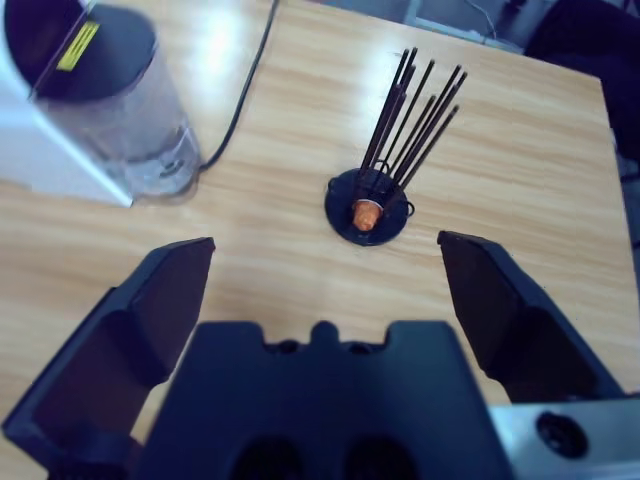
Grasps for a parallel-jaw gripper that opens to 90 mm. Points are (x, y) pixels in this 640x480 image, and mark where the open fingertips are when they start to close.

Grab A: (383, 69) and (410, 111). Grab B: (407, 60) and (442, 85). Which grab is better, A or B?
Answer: A

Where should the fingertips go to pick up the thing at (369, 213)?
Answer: [[376, 86], [465, 112]]

